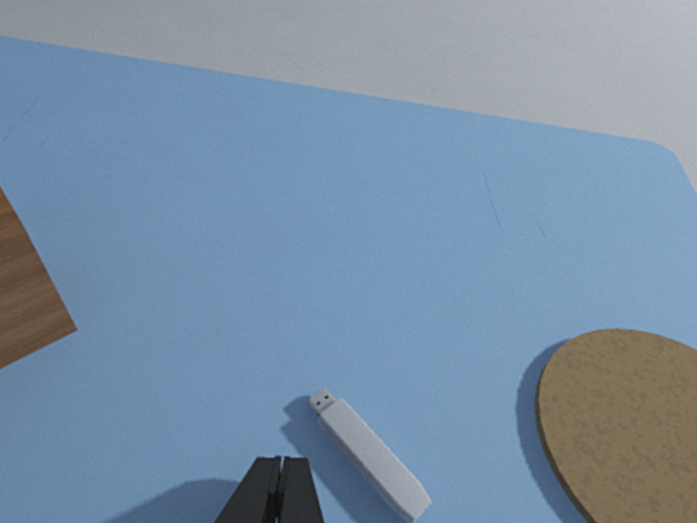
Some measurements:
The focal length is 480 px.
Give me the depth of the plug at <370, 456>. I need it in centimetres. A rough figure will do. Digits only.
15

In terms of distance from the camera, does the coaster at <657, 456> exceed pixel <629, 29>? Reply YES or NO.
NO

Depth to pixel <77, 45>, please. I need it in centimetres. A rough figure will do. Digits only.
32

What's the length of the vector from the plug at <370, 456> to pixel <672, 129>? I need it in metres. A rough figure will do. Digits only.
0.30

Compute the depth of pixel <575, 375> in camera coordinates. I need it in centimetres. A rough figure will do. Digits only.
19

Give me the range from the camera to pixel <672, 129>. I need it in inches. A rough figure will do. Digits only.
13

